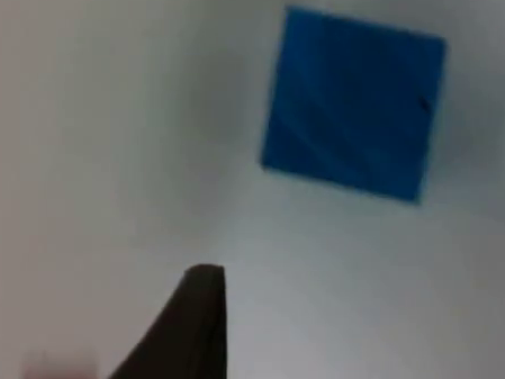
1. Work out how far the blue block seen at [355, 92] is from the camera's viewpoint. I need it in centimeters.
Somewhere near 20.6 centimeters.
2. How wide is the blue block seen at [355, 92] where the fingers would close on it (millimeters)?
Looks like 48 millimeters.
